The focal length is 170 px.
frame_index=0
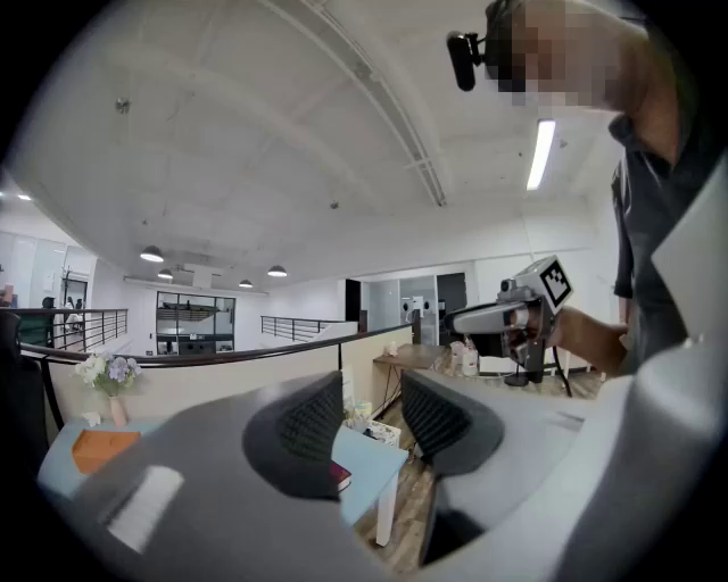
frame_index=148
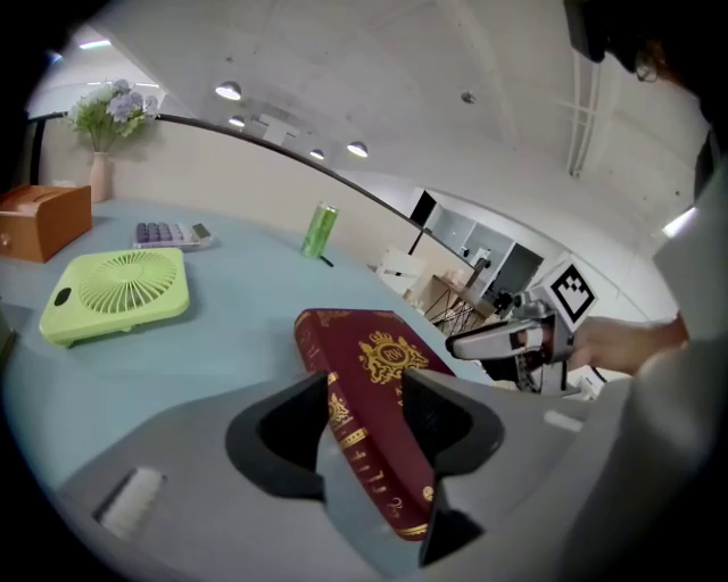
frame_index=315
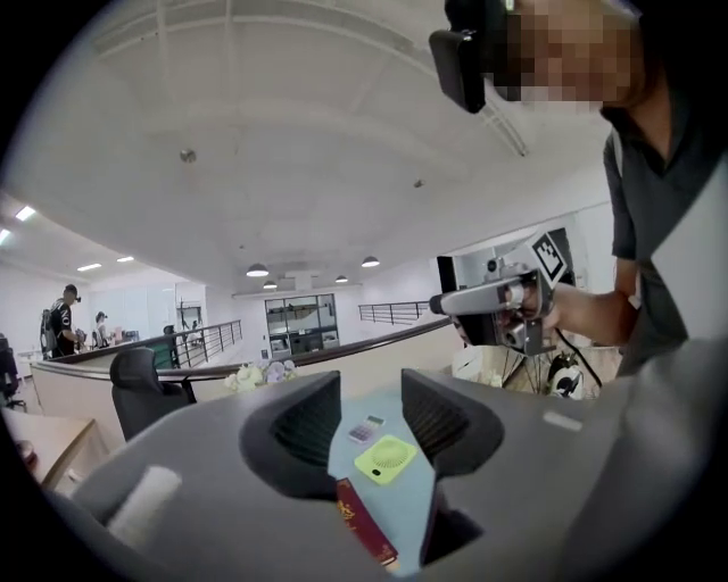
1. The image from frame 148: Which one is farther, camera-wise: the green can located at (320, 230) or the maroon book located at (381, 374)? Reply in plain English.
The more distant is the green can.
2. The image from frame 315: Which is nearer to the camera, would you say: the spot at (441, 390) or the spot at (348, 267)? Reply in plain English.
Should be the spot at (441, 390).
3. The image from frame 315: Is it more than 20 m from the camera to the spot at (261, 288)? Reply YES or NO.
NO.
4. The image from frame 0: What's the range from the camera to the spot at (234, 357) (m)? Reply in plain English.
0.76 m, roughly.
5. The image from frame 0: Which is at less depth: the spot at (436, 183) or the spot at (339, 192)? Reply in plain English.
The spot at (436, 183) is closest.
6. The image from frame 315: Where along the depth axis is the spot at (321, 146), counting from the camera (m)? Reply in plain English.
The depth is 2.17 m.
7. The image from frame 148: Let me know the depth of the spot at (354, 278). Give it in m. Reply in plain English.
0.47 m from the camera.
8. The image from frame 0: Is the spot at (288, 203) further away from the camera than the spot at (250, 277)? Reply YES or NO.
NO.
